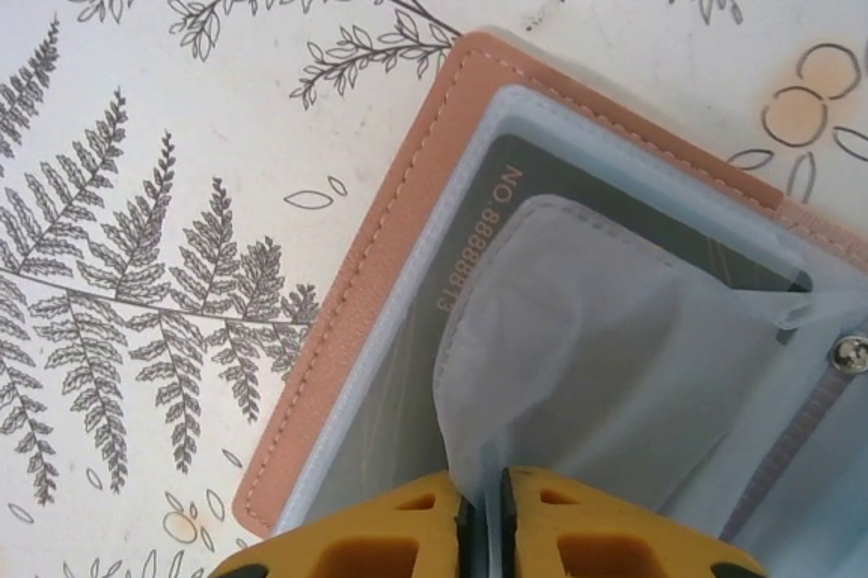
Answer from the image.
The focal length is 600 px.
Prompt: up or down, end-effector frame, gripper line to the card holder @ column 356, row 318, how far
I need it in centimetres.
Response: Up by 1.7 centimetres.

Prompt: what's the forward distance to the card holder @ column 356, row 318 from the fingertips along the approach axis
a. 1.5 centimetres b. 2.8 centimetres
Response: b

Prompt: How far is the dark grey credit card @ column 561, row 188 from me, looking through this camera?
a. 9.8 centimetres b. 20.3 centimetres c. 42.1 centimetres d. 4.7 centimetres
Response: a

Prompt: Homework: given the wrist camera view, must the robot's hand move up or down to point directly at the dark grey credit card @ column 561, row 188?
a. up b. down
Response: a

